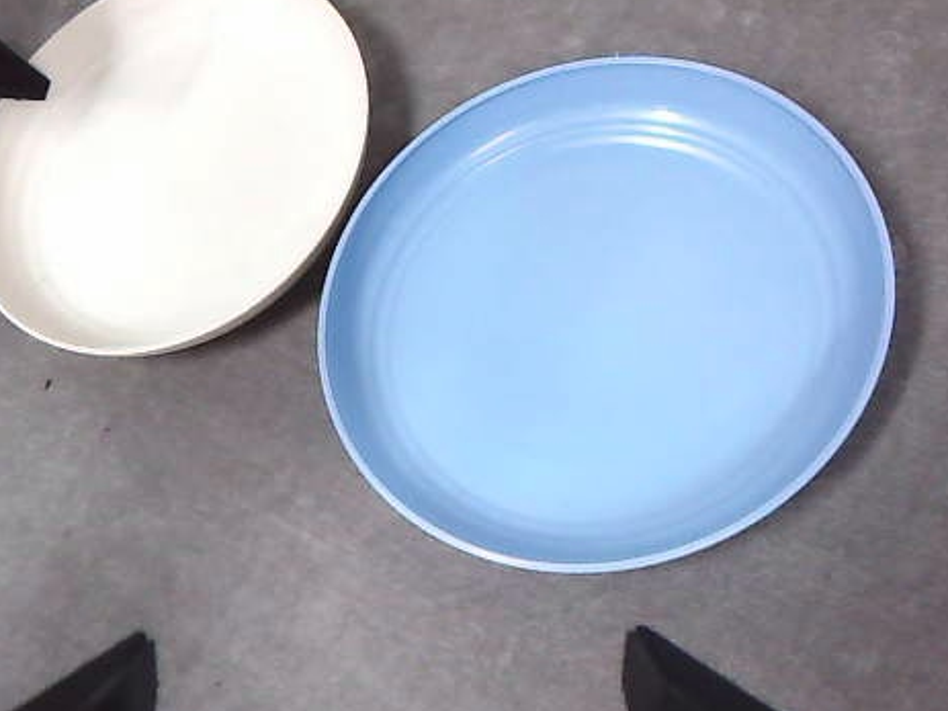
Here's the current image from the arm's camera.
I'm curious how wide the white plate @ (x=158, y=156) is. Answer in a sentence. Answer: Side to side, the width of the white plate @ (x=158, y=156) is about 19.8 centimetres.
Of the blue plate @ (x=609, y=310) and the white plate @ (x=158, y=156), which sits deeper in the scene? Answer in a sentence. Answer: Looking at the blue plate @ (x=609, y=310) and the white plate @ (x=158, y=156), the one further back is the white plate.
